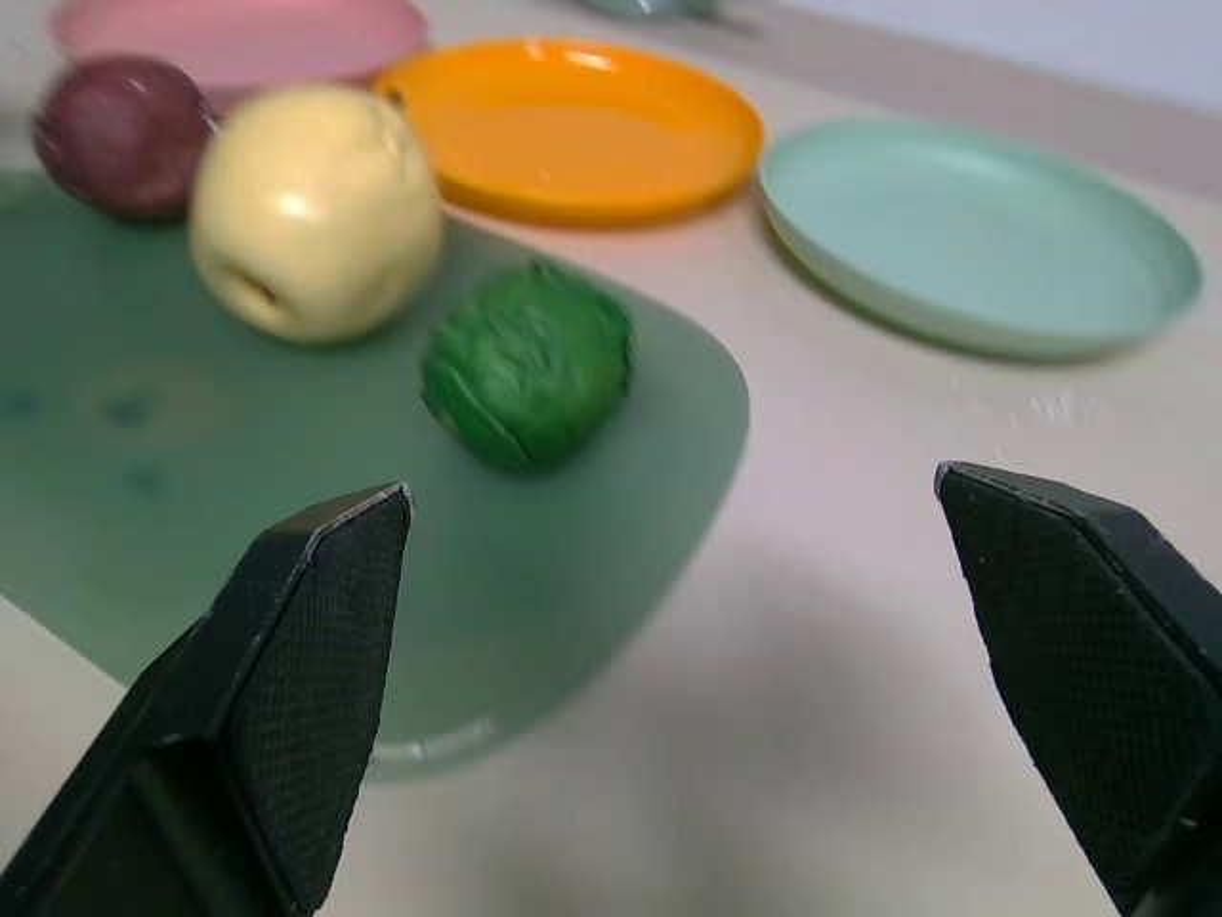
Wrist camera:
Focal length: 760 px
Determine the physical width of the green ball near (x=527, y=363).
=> 4.8 centimetres.
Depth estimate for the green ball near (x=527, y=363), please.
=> 19.2 centimetres.
